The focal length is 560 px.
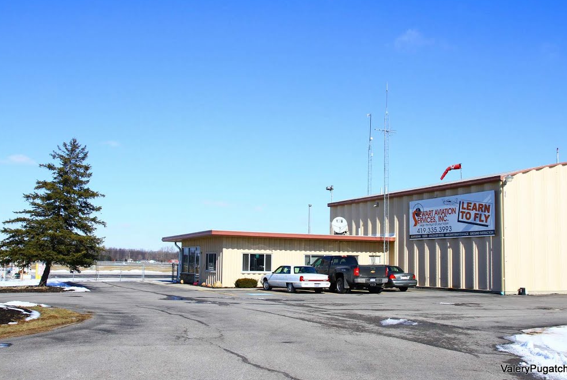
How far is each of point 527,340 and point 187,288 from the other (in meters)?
22.6

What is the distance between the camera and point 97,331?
1223 cm

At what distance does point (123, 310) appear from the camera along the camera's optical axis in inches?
694

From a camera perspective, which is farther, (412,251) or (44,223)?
(412,251)

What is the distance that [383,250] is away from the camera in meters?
37.7

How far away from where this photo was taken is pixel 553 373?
8312 millimetres

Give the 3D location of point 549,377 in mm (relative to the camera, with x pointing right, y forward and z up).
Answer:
(3859, 8118, -2719)

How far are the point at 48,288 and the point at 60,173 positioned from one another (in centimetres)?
583

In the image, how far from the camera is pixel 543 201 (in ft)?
98.5

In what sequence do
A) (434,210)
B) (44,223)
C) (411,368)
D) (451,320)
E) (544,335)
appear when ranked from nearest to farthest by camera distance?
(411,368) → (544,335) → (451,320) → (44,223) → (434,210)

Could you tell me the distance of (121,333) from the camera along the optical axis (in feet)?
39.3

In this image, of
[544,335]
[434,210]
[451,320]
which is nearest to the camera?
[544,335]

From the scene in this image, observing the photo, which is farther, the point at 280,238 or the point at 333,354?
the point at 280,238

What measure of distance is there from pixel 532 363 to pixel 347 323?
5.78 m

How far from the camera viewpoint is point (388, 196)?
37673mm

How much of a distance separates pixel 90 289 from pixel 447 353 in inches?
911

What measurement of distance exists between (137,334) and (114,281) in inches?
1161

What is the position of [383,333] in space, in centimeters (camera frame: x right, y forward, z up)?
(222, 1250, -319)

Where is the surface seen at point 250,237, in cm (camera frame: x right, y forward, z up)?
(-197, 3377, -286)

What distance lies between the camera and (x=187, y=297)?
2395 cm

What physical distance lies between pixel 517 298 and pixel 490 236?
460cm

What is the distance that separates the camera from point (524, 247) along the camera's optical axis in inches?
1142
